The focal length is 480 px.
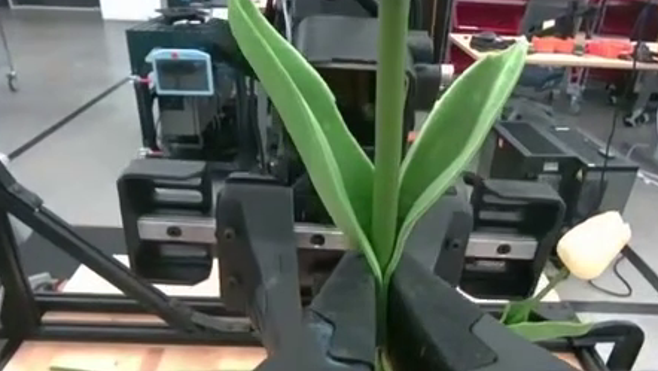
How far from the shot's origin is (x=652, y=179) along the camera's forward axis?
3.123 meters

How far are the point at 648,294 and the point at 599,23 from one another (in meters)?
2.485

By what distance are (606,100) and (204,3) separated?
3.618 metres

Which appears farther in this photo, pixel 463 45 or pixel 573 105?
pixel 573 105

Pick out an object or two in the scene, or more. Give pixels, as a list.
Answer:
- dark red tulip (380, 97)
- leaves (304, 128)

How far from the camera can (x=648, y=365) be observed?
68.36 inches

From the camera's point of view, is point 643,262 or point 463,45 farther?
point 463,45

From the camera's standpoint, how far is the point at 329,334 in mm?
67

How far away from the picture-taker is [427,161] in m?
0.103

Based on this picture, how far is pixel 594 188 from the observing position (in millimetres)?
2069

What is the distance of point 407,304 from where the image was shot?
3.12 inches

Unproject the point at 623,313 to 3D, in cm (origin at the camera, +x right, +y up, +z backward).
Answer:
(123.7, -53.9, -198.8)

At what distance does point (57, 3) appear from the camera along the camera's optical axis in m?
4.976

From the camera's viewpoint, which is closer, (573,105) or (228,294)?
(228,294)

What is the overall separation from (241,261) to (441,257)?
0.238 feet

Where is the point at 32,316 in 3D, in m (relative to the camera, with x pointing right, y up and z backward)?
(-0.380, -0.168, -0.612)

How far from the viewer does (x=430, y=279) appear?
0.090 metres

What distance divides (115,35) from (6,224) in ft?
17.476
